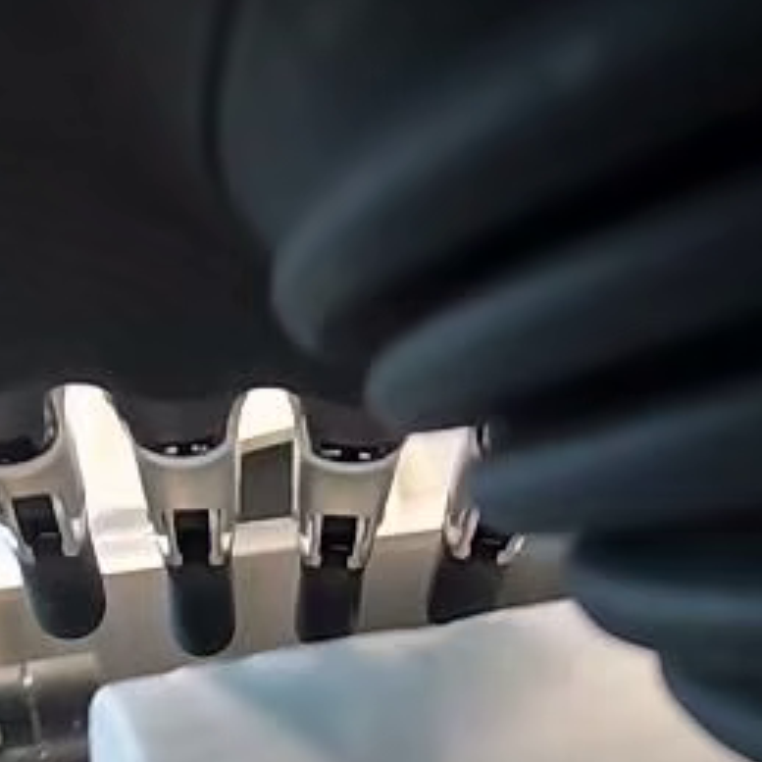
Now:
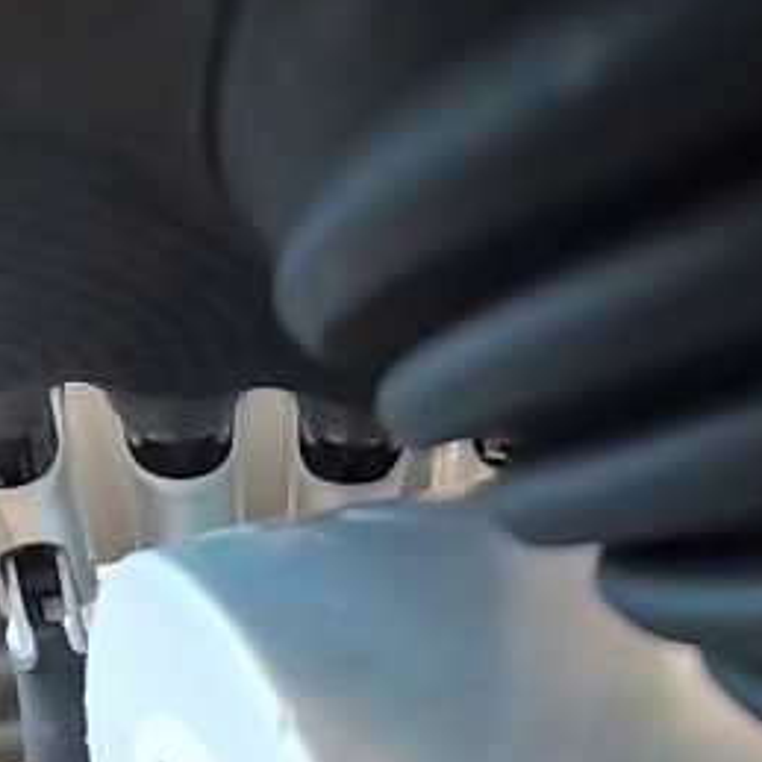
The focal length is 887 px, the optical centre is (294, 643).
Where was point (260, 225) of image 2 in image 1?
on the gripper
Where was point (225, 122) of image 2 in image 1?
on the gripper
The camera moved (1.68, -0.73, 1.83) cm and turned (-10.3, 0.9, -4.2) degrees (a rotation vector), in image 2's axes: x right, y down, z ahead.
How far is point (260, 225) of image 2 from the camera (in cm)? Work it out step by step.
In image 1: it moves with the camera, so can't triangulate
Depth ≈ 7.0 cm
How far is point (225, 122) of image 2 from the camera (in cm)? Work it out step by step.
In image 1: it moves with the camera, so can't triangulate
Depth ≈ 6.2 cm
